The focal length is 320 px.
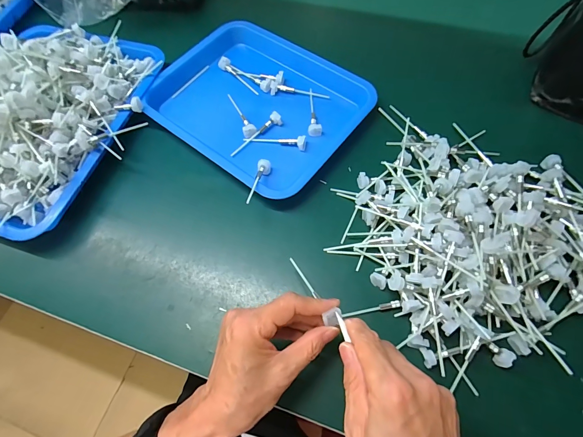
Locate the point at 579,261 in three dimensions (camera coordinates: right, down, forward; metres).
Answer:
(0.291, 0.043, 0.322)

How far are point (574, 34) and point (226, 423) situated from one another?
1.840ft

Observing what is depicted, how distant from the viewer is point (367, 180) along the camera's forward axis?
394mm

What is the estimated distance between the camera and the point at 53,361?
3.628ft

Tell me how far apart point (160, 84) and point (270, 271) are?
1.074 feet

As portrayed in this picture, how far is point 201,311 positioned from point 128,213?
16.2 centimetres

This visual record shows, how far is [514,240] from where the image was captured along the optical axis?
0.33 metres

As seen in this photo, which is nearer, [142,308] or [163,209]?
[142,308]

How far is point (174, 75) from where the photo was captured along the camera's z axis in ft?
1.59

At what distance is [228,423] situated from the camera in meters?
0.23

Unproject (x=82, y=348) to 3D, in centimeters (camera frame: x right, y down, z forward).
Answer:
(-72.1, 45.0, 109.9)

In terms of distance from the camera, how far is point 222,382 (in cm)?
23.8

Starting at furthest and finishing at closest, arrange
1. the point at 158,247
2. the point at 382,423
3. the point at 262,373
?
the point at 158,247
the point at 262,373
the point at 382,423

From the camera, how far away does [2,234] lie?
360 mm

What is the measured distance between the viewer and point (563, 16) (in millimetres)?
440

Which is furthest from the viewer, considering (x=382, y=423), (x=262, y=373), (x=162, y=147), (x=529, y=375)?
(x=162, y=147)

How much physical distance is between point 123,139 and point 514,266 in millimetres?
494

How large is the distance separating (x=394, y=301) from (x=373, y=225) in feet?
0.29

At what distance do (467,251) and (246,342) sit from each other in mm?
234

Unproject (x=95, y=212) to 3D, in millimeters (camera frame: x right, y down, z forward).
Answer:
(-253, -7, 411)

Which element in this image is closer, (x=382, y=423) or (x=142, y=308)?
(x=382, y=423)

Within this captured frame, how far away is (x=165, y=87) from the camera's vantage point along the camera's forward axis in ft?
1.56

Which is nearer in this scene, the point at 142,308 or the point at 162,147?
the point at 142,308
